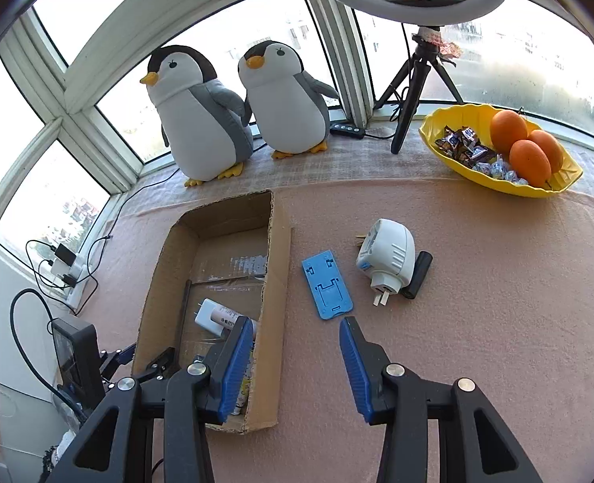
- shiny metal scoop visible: No.
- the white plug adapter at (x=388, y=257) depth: 8.3 in.
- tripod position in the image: (x=412, y=86)
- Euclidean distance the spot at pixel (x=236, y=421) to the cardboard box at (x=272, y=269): 6.2 in.
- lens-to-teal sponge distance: Teal sponge not visible.
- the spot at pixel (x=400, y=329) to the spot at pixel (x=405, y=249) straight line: 3.2 in.
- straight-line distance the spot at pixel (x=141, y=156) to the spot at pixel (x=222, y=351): 32.3 in.
